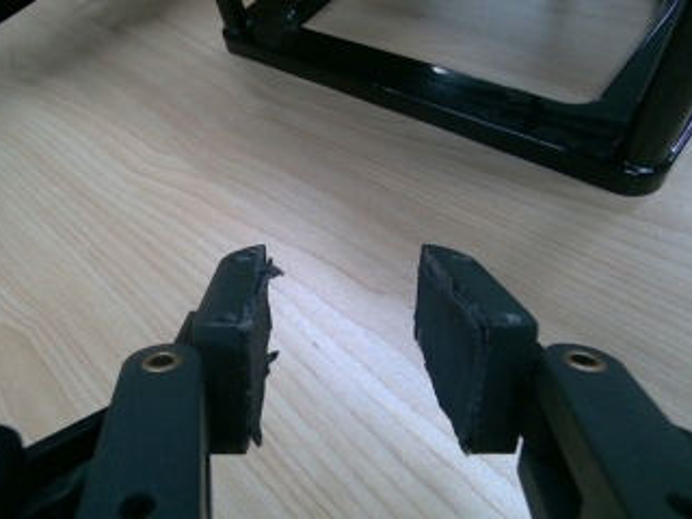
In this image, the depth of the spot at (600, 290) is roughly 182 mm.
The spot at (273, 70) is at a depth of 294 mm.
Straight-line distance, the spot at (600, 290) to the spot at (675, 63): 79 mm.
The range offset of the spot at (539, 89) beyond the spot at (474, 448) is 163 mm.
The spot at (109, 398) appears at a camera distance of 188 mm.
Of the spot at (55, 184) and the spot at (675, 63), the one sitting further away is the spot at (55, 184).
